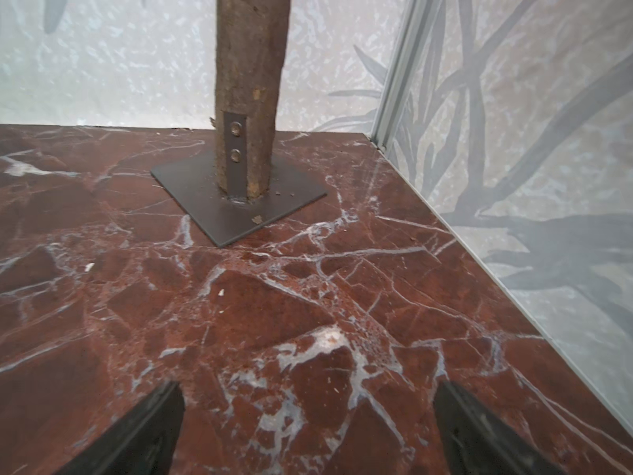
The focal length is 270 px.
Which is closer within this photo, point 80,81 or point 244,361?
point 244,361

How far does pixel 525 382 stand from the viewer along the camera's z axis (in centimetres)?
19.1

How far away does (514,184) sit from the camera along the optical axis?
306 mm

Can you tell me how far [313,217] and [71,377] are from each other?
0.214 meters

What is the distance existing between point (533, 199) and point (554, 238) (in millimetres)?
42

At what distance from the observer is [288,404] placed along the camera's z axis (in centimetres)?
15.6

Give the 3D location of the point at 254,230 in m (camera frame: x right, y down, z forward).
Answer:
(-0.060, -0.006, 0.252)

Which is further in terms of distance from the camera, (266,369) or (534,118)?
(534,118)

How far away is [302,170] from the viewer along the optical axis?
0.343 m

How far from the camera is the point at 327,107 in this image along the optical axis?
46.0cm

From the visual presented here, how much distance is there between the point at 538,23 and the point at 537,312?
27.5 centimetres

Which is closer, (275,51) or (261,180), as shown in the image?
(275,51)

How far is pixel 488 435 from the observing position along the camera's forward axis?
0.069 meters

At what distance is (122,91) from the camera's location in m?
0.362

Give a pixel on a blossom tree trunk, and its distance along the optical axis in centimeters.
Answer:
[251, 82], 21.7 centimeters

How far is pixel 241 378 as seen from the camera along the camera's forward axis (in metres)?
0.162

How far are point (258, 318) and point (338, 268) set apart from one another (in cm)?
8.2

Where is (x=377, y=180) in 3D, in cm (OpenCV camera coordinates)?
(8.0, -7.0, 35.7)
